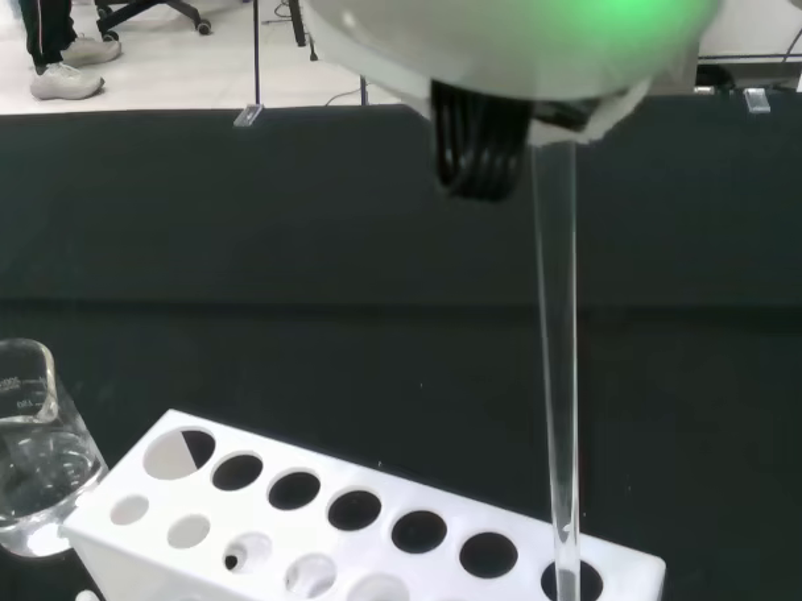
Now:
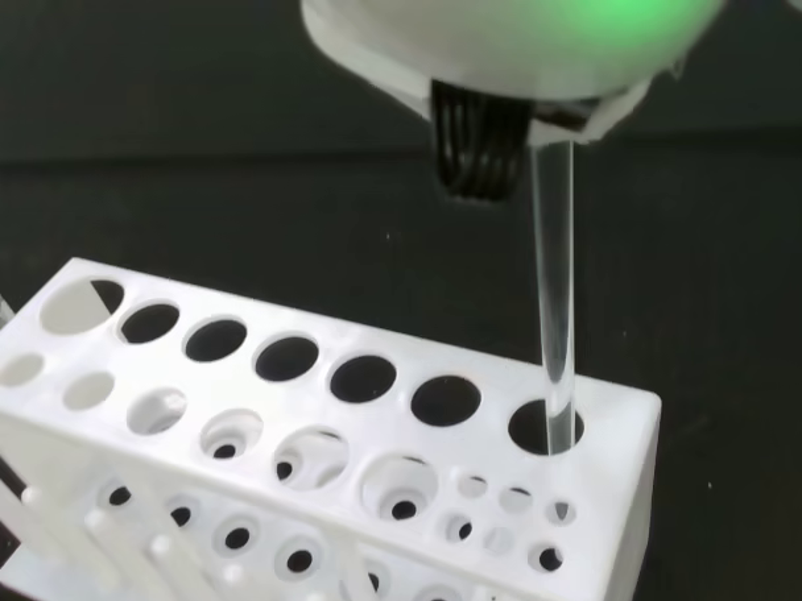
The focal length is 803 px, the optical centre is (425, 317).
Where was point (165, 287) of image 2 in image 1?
[249, 440]
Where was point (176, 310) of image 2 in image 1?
[259, 461]
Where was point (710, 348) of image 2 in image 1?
[700, 508]
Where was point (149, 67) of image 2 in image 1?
[205, 218]
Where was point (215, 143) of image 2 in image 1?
[266, 292]
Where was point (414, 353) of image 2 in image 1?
[461, 511]
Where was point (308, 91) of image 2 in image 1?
[347, 249]
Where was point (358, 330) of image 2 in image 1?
[413, 487]
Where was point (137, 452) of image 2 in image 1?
[233, 588]
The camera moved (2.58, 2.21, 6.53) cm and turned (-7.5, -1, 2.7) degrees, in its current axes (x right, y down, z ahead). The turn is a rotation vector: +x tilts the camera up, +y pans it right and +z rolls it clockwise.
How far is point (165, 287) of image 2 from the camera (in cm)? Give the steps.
In image 1: (249, 440)
Lens distortion: small
Without the rotation = (249, 440) rotated by (7.5, 1, -2.7) degrees = (269, 341)
Shift in x = 269 − 165 = 104 px
Pixels from centre = 269 − 425 = -156 px
Depth = (focal length × move right − pixels from centre × move ahead) / shift = (803 × 2.58 − (-156) × 6.53) / 104 = (2071.74 − (-1018.68)) / 104 = 3090.42 / 104 = 29.7 cm
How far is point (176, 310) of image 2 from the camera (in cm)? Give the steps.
In image 1: (259, 461)
Lens distortion: small
Without the rotation = (259, 461) rotated by (7.5, 1, -2.7) degrees = (280, 361)
Shift in x = 280 − 176 = 104 px
Pixels from centre = 280 − 425 = -145 px
Depth = (focal length × move right − pixels from centre × move ahead) / shift = (803 × 2.58 − (-145) × 6.53) / 104 = (2071.74 − (-946.85)) / 104 = 3018.59 / 104 = 29.0 cm
